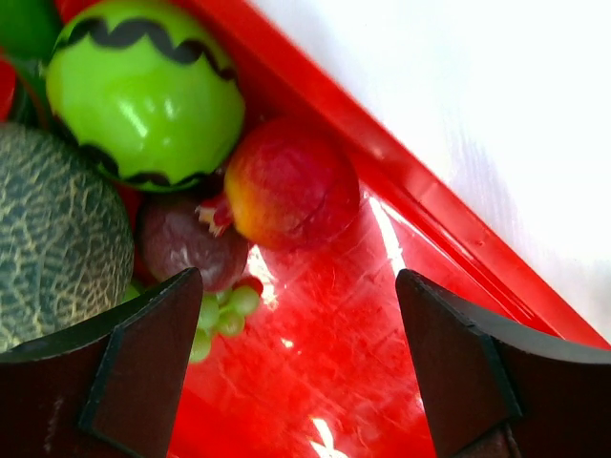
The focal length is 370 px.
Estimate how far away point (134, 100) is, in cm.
13.9
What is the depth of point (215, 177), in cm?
18.9
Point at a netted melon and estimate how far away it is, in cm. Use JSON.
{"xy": [52, 239], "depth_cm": 13.5}
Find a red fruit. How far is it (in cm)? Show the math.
Pixel: (286, 186)
Edge pixels: (228, 162), (356, 215)
Apparent size = √((356 − 228)² + (215 − 162)²) = 139 px
Real size ≈ 6.5 cm
Distance from the camera = focal length × real size / apparent size = 370 × 6.5 / 139 = 17.3 cm
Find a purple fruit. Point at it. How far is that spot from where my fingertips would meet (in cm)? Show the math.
Where the fingertips would meet: pixel (302, 280), depth ≈ 14.9 cm
Purple fruit: pixel (181, 239), depth ≈ 18.2 cm
Ahead = object depth − fingertip depth = 18.2 − 14.9 = 3.3 cm
Right of the fingertips ≈ -5.9 cm
Down from the fingertips ≈ -1.6 cm
Distance = √(ahead² + right² + down²) = √(3.3² + (-5.9)² + (-1.6)²) = 6.9 cm
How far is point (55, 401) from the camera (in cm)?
6.3
